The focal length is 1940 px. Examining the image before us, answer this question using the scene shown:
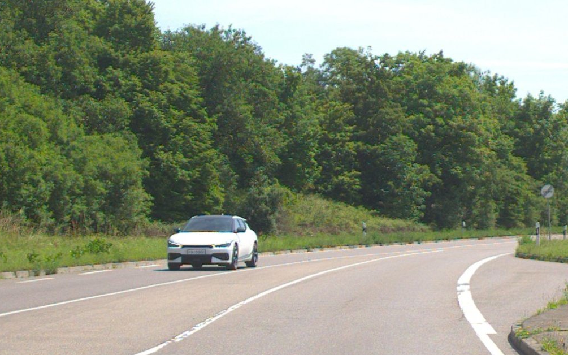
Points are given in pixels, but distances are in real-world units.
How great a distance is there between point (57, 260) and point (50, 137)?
22.1 m

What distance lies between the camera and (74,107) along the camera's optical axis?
2973 inches

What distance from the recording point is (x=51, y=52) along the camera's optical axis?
7959 cm

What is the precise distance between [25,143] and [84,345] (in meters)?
47.2

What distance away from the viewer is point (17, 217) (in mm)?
69593

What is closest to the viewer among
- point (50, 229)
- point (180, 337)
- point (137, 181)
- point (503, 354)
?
point (503, 354)

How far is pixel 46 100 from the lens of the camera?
75.4 metres

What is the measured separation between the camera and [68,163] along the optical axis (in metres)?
73.5

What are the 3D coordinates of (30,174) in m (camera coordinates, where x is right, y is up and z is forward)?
(-8.95, 0.08, 68.93)

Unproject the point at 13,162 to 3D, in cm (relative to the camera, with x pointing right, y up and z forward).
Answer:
(-943, 51, 6793)

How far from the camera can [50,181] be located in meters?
70.5

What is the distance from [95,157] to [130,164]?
2340mm

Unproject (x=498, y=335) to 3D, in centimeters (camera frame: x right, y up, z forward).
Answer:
(266, -195, 2392)

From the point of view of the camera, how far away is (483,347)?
21.8 metres

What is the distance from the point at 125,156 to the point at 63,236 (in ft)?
51.6

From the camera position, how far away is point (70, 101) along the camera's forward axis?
75118 mm

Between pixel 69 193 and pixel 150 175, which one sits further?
pixel 150 175

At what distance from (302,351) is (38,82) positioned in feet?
190

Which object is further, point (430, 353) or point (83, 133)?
point (83, 133)

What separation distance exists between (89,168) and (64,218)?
259cm

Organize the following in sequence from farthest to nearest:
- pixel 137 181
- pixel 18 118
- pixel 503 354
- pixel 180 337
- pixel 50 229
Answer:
pixel 137 181, pixel 18 118, pixel 50 229, pixel 180 337, pixel 503 354

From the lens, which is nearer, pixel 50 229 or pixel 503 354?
pixel 503 354

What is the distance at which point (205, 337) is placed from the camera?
23752 mm
